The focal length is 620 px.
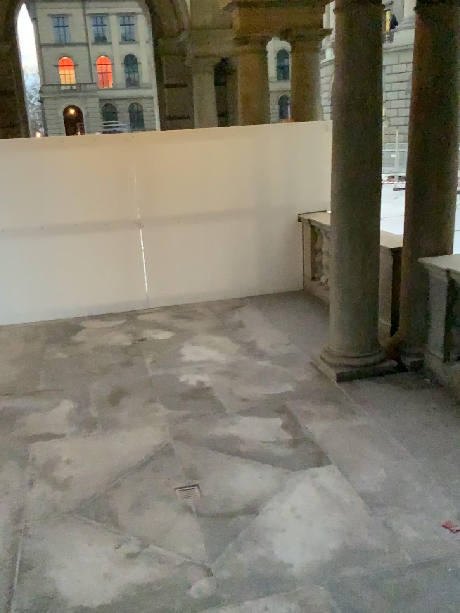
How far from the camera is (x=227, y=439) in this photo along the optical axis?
4440 mm

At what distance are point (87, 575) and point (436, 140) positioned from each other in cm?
405

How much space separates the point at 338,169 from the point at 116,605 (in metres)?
3.54

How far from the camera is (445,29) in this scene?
4.78m

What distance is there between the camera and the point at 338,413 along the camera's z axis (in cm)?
470

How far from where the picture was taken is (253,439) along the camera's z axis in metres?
4.41

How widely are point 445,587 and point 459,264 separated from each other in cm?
266

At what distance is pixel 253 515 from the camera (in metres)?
3.54

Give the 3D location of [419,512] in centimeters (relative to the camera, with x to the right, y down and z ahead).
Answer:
(107, 116, 346)

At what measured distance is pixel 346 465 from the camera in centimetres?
398

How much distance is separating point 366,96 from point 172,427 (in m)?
2.95

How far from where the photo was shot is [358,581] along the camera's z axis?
297 cm

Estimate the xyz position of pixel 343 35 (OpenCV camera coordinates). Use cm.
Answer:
(86, -206, 472)

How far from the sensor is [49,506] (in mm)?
3722

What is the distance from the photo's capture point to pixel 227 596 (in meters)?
2.93

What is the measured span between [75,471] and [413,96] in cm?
383

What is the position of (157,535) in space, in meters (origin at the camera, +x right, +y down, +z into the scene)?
(-0.40, 1.27, 3.41)
